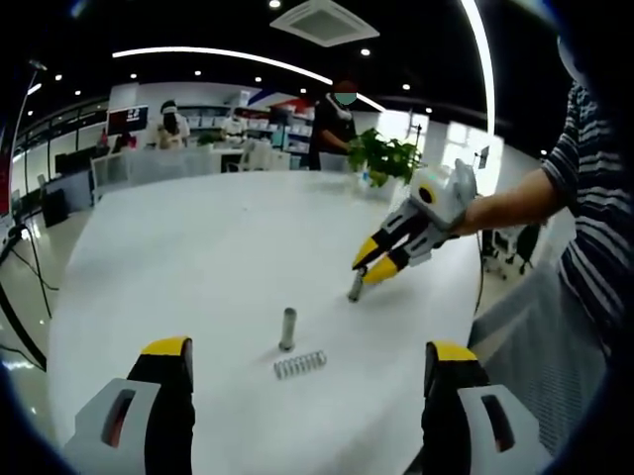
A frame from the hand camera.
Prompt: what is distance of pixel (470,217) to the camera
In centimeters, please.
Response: 24.1

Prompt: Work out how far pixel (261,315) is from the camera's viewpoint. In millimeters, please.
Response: 247

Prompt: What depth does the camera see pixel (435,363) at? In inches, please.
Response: 2.9

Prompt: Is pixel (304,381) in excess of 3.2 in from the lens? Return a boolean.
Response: true

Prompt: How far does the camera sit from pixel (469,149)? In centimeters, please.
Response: 322.2

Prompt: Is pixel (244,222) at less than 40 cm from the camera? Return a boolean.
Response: false

